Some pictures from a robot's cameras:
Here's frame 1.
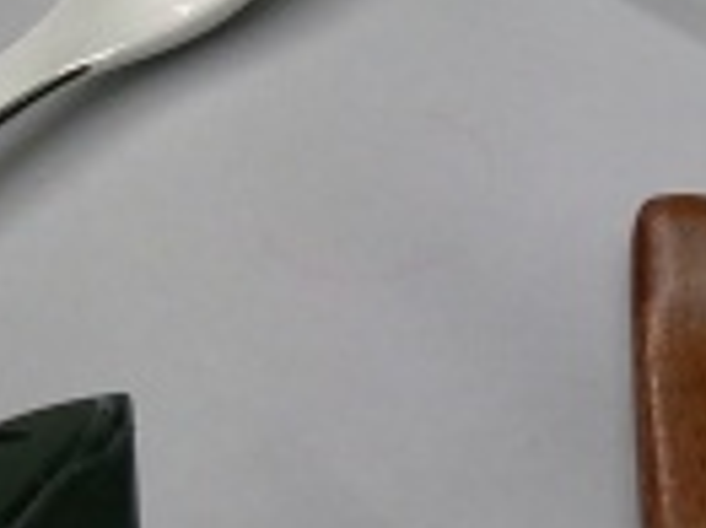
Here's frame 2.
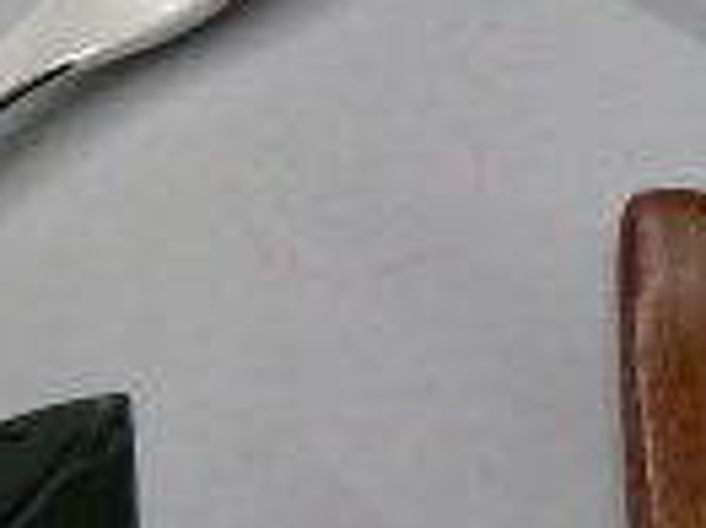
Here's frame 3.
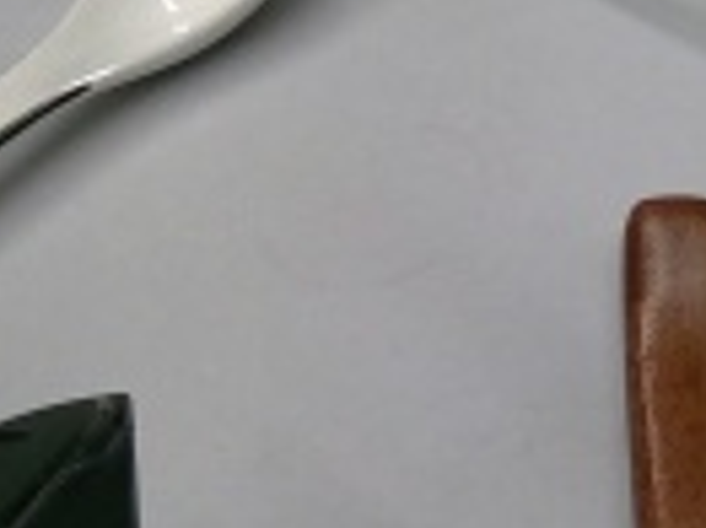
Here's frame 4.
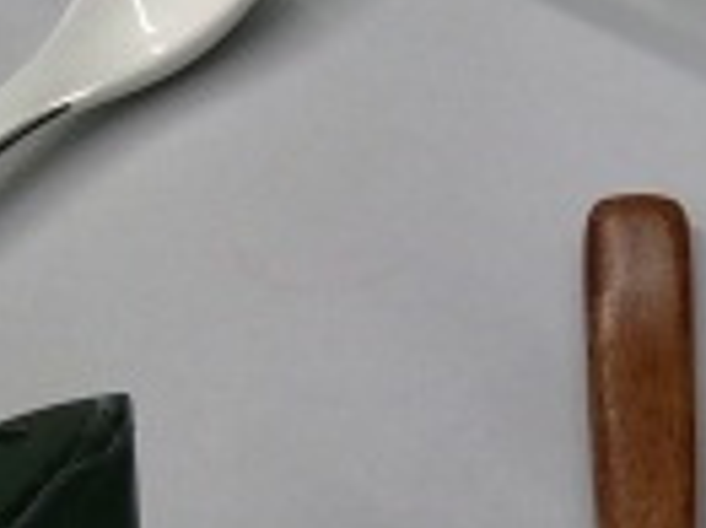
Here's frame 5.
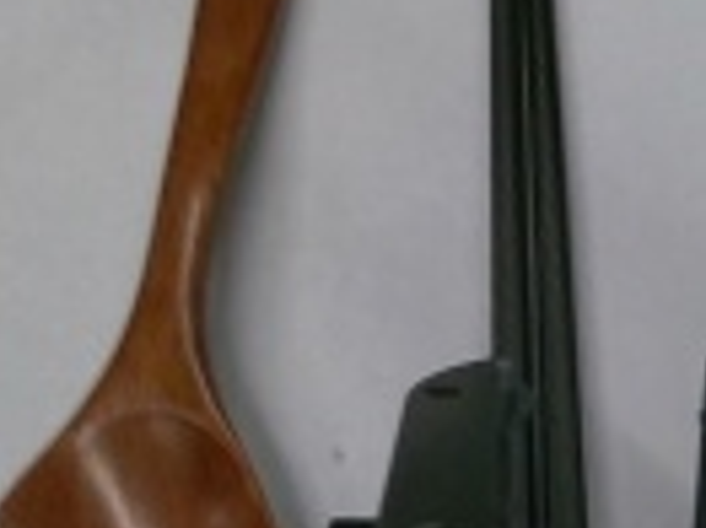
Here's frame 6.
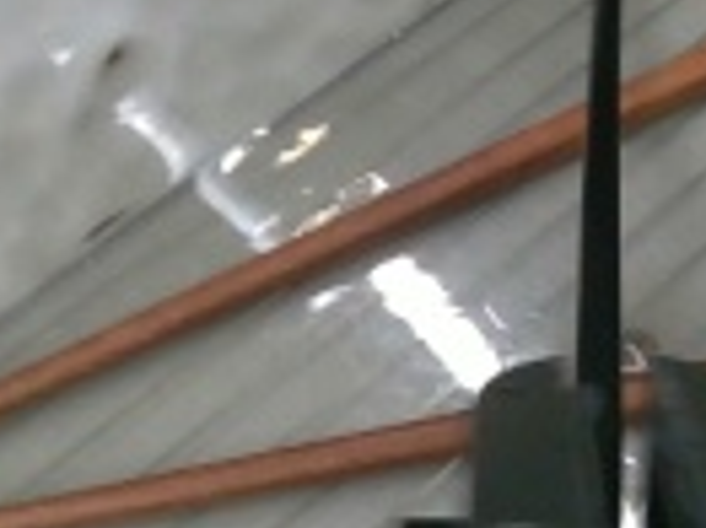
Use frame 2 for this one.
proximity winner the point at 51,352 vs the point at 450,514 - The point at 450,514.
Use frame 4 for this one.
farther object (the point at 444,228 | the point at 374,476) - The point at 444,228.
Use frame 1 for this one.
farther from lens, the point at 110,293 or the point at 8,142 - The point at 8,142.
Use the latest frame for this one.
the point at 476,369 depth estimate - 7.1 in.
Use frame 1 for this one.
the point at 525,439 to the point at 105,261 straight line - 3.0 in.
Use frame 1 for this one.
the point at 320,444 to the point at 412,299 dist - 1.1 in.
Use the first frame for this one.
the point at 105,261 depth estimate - 7.5 in.
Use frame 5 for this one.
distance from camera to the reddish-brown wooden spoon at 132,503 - 5.4 in.
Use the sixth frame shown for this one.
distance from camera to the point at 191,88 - 7.6 in.
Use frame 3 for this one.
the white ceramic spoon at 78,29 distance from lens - 8.9 in.
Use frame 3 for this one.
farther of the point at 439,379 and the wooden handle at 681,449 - The point at 439,379.
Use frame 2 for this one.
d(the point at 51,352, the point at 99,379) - 0.4 in.
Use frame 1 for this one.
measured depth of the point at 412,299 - 6.8 in.
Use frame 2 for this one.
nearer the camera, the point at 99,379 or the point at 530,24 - The point at 99,379.
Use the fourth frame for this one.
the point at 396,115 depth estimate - 8.5 in.
